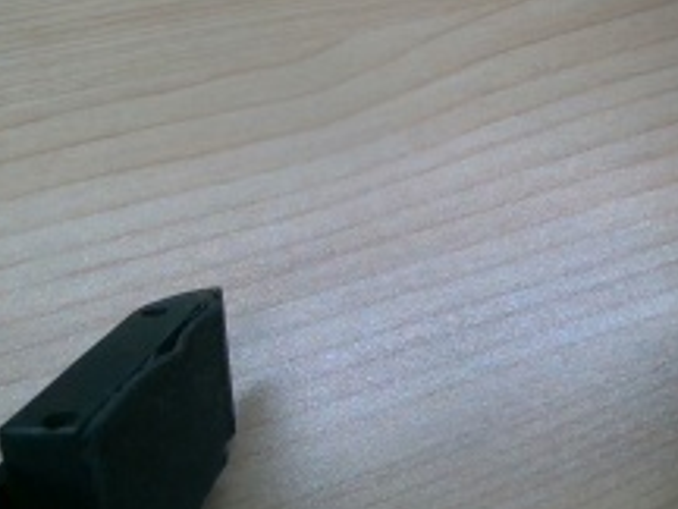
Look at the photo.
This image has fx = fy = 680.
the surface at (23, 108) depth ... 14 centimetres
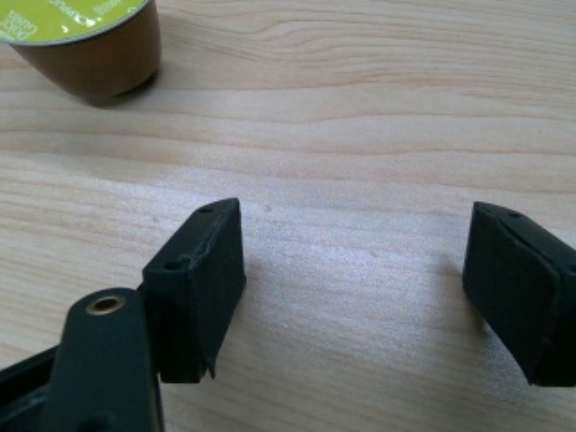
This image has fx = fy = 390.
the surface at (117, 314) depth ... 6 centimetres
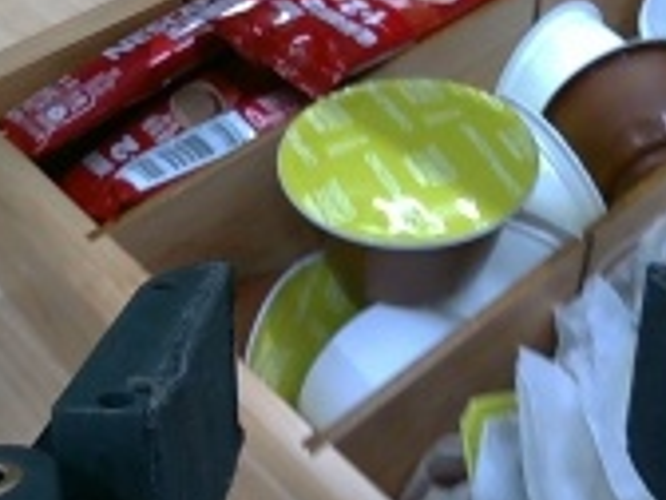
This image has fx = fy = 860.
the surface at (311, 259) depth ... 19 centimetres
